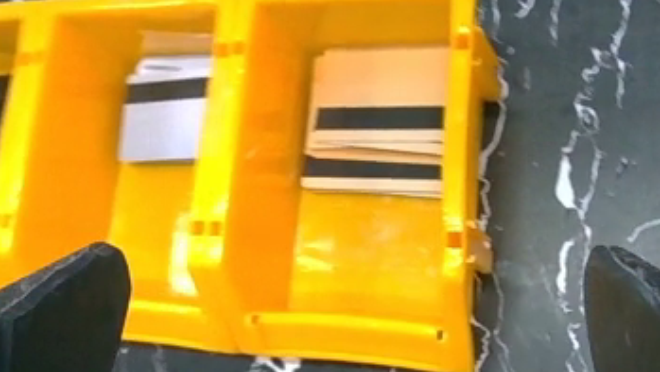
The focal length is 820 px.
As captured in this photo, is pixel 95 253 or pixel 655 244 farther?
pixel 655 244

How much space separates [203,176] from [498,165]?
149 mm

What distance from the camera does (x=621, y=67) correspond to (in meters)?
0.41

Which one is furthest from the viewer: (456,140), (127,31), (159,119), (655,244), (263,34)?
(159,119)

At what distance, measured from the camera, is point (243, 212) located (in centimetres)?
39.8

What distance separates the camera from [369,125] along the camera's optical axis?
1.433 feet

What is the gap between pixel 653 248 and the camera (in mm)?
384

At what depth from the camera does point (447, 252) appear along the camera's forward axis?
344 millimetres

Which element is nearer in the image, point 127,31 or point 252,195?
point 252,195

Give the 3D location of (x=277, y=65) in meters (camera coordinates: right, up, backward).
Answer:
(-0.027, 0.062, -0.424)

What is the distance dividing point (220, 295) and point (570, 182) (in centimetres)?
18.1

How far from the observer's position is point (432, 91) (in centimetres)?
42.7

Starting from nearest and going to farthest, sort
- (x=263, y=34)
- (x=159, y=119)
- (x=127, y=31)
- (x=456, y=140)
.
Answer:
(x=456, y=140), (x=263, y=34), (x=127, y=31), (x=159, y=119)

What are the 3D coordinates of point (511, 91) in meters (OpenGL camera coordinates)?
(0.096, 0.050, -0.426)

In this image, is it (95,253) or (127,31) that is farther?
(127,31)

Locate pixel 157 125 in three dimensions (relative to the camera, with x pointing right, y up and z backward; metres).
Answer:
(-0.099, 0.036, -0.486)

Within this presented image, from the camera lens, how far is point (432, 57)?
1.409ft

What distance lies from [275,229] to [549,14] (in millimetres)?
184

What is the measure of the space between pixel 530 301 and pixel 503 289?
14 millimetres

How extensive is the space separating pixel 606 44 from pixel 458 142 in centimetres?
11.9

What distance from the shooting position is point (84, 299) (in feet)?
0.43

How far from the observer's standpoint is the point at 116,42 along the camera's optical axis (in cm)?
47.0

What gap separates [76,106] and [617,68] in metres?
0.29
